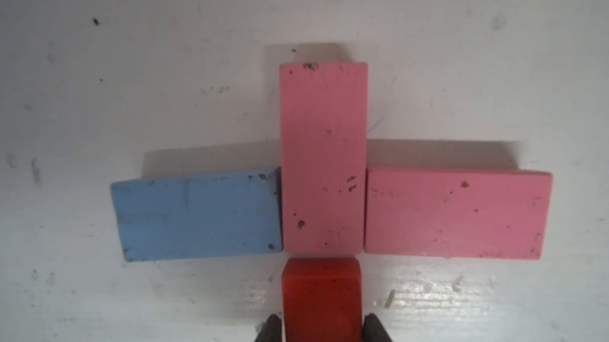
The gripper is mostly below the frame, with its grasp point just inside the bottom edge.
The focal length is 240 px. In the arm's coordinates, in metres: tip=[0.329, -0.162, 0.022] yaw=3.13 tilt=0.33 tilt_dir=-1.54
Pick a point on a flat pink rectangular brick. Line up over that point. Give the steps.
Flat pink rectangular brick: pixel (322, 155)
Spot straight below the gripper: (320, 325)
Gap right in the picture ≈ 0.001 m
Gap up in the picture ≈ 0.063 m
Picture right, in the arm's axes = (cos(yaw), sin(yaw)) = (cos(3.13), sin(3.13)) = (-1.000, 0.012)
Picture up, in the arm's axes = (-sin(yaw), cos(yaw)) = (-0.012, -1.000)
Move = gap right · picture right + gap up · picture up = 0.001 · (-1.000, 0.012) + 0.063 · (-0.012, -1.000) = (-0.002, -0.063) m
Target = tip + move = (0.329, -0.162) + (-0.002, -0.063) = (0.327, -0.225) m
Distance to move = √((-0.002)² + (-0.063)²) = 0.063 m
Lined up already (within 0.02 m)? 0.063 ≥ 0.02, so no
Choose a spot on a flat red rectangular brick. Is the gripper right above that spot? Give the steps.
Flat red rectangular brick: pixel (322, 288)
Spot straight below the gripper: (320, 325)
Gap right in the picture ≈ 0.001 m
Gap up in the picture ≈ 0.019 m
Picture right, in the arm's axes = (cos(yaw), sin(yaw)) = (cos(3.13), sin(3.13)) = (-1.000, 0.012)
Picture up, in the arm's axes = (-sin(yaw), cos(yaw)) = (-0.012, -1.000)
Move = gap right · picture right + gap up · picture up = 0.001 · (-1.000, 0.012) + 0.019 · (-0.012, -1.000) = (-0.001, -0.019) m
Target = tip + move = (0.329, -0.162) + (-0.001, -0.019) = (0.328, -0.181) m
Distance to move = √((-0.001)² + (-0.019)²) = 0.019 m
Lined up (within 0.02 m)? 0.019 < 0.02, so yes
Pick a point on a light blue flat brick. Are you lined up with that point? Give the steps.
Light blue flat brick: pixel (197, 215)
Spot straight below the gripper: (320, 325)
Gap right in the picture ≈ -0.044 m
Gap up in the picture ≈ 0.043 m
Picture right, in the arm's axes = (cos(yaw), sin(yaw)) = (cos(3.13), sin(3.13)) = (-1.000, 0.012)
Picture up, in the arm's axes = (-sin(yaw), cos(yaw)) = (-0.012, -1.000)
Move = gap right · picture right + gap up · picture up = -0.044 · (-1.000, 0.012) + 0.043 · (-0.012, -1.000) = (0.043, -0.044) m
Target = tip + move = (0.329, -0.162) + (0.043, -0.044) = (0.372, -0.206) m
Distance to move = √(0.043² + (-0.044)²) = 0.062 m
Lined up (within 0.02 m)? 0.062 ≥ 0.02, so no
